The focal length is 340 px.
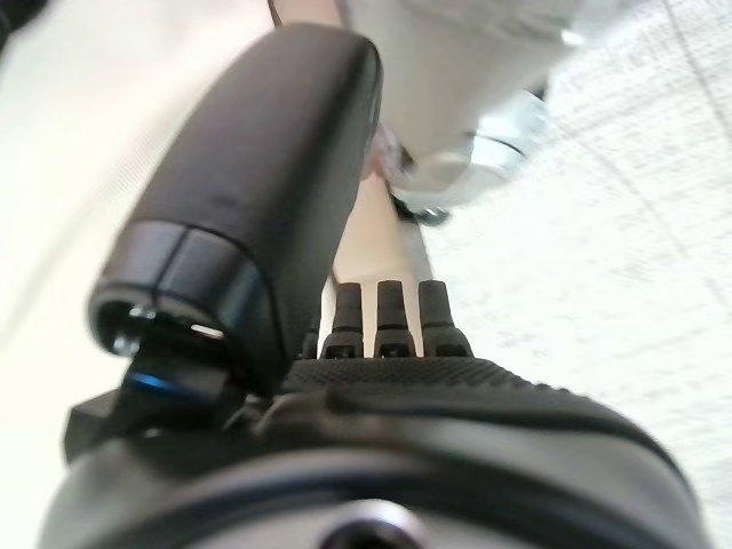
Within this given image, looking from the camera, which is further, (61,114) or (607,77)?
(607,77)

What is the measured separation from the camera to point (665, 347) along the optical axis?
554mm

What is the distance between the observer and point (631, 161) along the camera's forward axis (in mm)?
563

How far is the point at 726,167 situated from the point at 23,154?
2.982 feet

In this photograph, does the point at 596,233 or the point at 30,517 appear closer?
the point at 30,517

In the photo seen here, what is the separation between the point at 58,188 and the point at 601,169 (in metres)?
0.732

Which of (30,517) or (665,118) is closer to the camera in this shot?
(30,517)

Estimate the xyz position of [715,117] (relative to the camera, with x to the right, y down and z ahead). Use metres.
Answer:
(0.600, -0.246, 0.534)

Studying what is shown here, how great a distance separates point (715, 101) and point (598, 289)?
0.348 metres

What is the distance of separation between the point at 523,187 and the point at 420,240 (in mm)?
194

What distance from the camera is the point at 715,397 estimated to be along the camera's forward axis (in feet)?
1.766

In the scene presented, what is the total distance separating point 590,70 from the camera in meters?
0.576

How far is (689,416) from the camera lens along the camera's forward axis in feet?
1.797

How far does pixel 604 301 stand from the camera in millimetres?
573

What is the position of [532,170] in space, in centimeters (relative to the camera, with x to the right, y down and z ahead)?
(33.4, -17.4, 59.7)

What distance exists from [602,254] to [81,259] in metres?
0.708

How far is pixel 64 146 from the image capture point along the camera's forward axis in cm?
28.4

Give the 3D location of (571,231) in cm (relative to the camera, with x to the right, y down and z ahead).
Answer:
(39.2, -6.8, 58.3)

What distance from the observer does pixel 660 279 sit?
55.4 centimetres

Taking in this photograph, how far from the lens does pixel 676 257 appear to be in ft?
1.799

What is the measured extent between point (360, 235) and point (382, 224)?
0.030 metres
